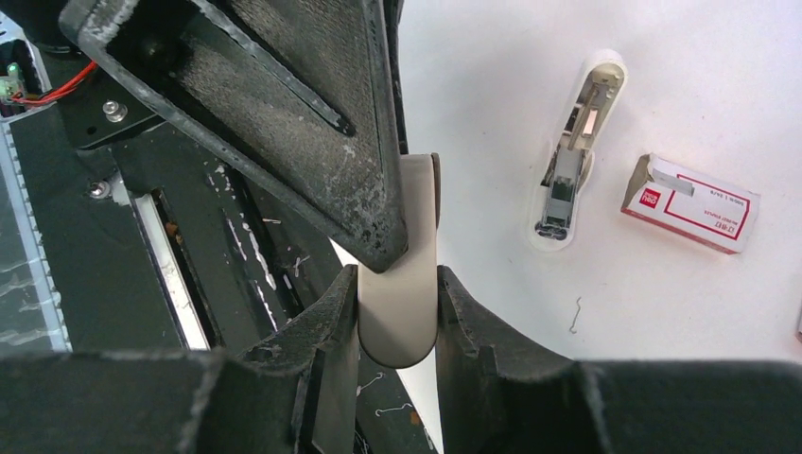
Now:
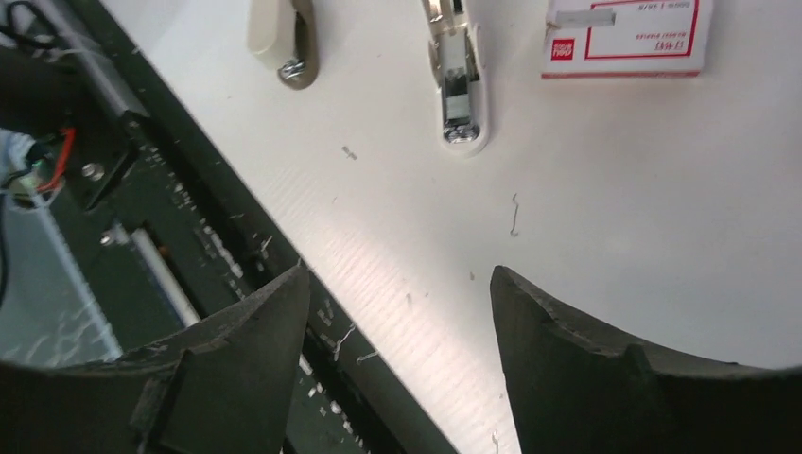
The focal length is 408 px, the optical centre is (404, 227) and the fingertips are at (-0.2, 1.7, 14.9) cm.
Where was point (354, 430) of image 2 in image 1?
out of view
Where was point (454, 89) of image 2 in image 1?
[560, 194]
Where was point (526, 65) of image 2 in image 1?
[607, 196]
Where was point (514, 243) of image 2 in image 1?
[571, 339]
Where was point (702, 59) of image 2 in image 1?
[743, 245]
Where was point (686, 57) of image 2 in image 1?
[733, 239]
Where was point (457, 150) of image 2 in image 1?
[540, 243]
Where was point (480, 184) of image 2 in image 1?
[552, 279]
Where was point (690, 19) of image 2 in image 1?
[742, 215]
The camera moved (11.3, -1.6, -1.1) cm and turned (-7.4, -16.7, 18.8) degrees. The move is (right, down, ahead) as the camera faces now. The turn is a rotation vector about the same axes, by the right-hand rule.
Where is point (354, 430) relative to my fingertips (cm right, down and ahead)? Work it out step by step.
In image 1: out of view, so can't triangulate
Estimated depth ≈ 22.9 cm
Right of the camera = (x - centre x) × depth / focal length = (354 - 404) × 22.9 / 408 = -2.8 cm
Down from the camera = (y - centre y) × depth / focal length = (430 - 227) × 22.9 / 408 = 11.4 cm
From the fingertips = (right, down, depth) - fingertips = (-2.8, 11.4, 22.9) - (-0.2, 1.7, 14.9) = (-2.6, 9.7, 8.0) cm
Between the fingers? no
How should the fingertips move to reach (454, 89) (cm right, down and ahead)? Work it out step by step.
In image 1: (560, 194)
Lens distortion: small
With the camera's turn undone = (560, 194) rotated by (7.4, 16.7, -18.8) degrees = (690, 49)
Shift in x = 690 - 454 = 236 px
Pixels from centre = 690 - 404 = 286 px
Depth = (focal length × move right - pixels from centre × move ahead) / shift = (408 × 11.3 - 286 × (-1.1)) / 236 = (4610.4 - (-314.6)) / 236 = 4925 / 236 = 20.9 cm
Right of the camera = (x - centre x) × depth / focal length = (454 - 404) × 20.9 / 408 = 2.6 cm
Down from the camera = (y - centre y) × depth / focal length = (89 - 227) × 20.9 / 408 = -7.1 cm
From the fingertips = (right, down, depth) - fingertips = (2.6, -7.1, 20.9) - (-0.2, 1.7, 14.9) = (2.8, -8.8, 6.0) cm
Between the fingers? no
